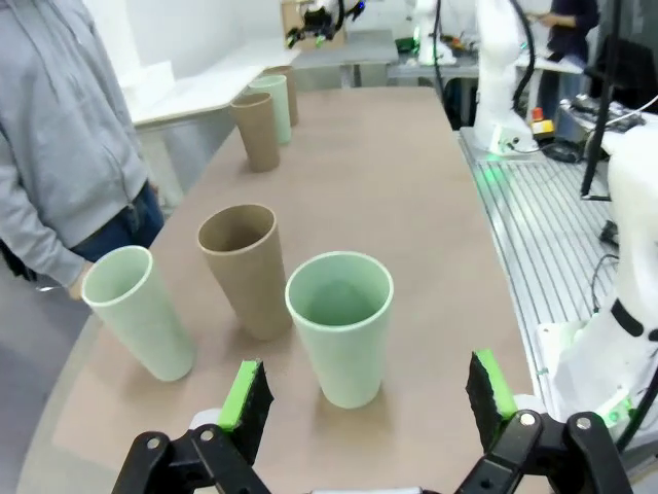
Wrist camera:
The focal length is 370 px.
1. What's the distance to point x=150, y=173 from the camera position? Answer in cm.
~235.4 centimetres
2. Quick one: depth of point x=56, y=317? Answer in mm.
~1868 millimetres
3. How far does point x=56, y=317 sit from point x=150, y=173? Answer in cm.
~117.3 centimetres
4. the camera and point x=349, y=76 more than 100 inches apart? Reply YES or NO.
NO
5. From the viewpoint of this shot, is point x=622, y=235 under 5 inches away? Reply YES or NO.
NO
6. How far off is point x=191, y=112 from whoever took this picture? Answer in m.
~1.289 metres
